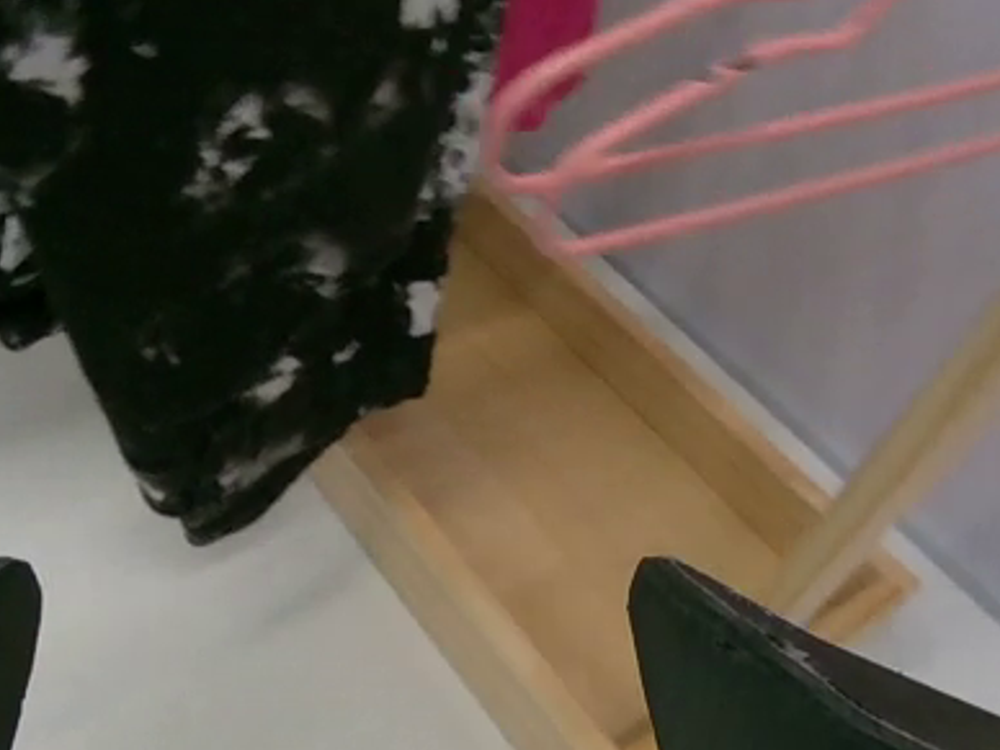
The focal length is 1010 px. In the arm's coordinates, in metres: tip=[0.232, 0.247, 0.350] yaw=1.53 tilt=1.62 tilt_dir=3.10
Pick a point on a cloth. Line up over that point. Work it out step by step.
Cloth: at (181, 55)
Spot straight below the gripper: below the image
Error right in the image ≈ -0.041 m
Error up in the image ≈ 0.187 m
Image right, in the arm's axes = (cos(yaw), sin(yaw)) = (cos(1.53), sin(1.53)) = (0.041, 0.999)
Image up, in the arm's axes = (-sin(yaw), cos(yaw)) = (-0.999, 0.041)
Move = error right × image right + error up × image up = -0.041 × (0.041, 0.999) + 0.187 × (-0.999, 0.041) = (-0.188, -0.033) m
Target = tip + move = (0.232, 0.247) + (-0.188, -0.033) = (0.044, 0.214) m
Length of the move = √((-0.188)² + (-0.033)²) = 0.191 m
Lined up before the move (within 0.02 m)? 0.191 ≥ 0.02, so no
